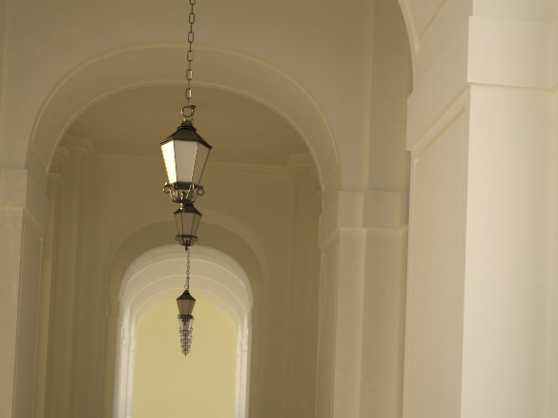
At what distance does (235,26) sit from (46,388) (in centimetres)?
864

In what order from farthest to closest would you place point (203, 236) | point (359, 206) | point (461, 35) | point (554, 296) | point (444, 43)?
point (203, 236) > point (359, 206) > point (444, 43) > point (461, 35) > point (554, 296)

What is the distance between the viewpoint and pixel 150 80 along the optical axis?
36.9ft

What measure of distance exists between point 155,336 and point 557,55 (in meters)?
40.0

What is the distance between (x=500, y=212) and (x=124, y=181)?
45.4 ft

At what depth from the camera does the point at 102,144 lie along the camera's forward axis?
57.7ft

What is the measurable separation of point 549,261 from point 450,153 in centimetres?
101

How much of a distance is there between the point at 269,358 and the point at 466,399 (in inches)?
513

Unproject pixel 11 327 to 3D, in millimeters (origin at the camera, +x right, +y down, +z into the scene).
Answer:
(-2965, 1308, 9187)

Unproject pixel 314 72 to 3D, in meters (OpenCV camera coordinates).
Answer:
(0.41, -1.56, 10.23)

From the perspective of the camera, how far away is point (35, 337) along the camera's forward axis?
10364 mm

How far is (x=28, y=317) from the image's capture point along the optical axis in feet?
32.3

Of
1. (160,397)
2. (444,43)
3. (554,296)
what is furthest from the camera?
(160,397)

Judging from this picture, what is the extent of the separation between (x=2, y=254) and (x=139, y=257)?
43.9ft

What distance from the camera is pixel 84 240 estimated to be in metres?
18.0

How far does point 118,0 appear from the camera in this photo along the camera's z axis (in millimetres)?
10145

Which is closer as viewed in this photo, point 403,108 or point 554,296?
point 554,296

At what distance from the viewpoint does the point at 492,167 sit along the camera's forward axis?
5.39 metres

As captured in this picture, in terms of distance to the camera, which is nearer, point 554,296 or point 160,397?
point 554,296

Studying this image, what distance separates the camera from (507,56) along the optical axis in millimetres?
5520

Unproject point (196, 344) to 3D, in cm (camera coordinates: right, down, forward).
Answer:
(-443, 713, 4399)

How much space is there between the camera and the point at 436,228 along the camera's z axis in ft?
19.5
